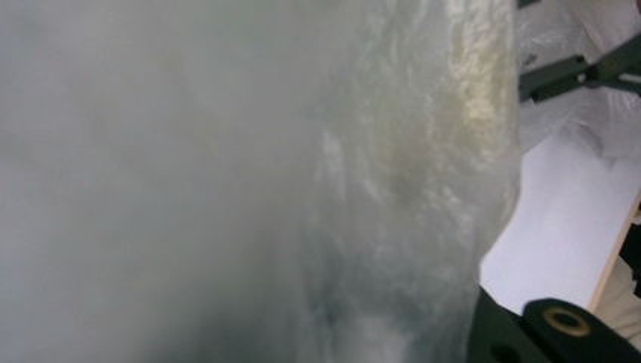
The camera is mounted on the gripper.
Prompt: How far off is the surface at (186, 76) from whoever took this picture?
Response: 10.1cm

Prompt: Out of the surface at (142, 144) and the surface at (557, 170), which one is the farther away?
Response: The surface at (557, 170)

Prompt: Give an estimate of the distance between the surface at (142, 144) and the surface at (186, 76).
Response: 2.7cm

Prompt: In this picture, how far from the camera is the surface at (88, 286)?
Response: 9.3cm

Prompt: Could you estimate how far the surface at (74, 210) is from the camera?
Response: 9.5cm

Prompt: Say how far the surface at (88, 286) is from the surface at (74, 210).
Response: 2.2cm

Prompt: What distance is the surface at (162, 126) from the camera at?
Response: 10.6cm

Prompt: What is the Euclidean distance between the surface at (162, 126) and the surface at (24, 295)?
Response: 5.9cm

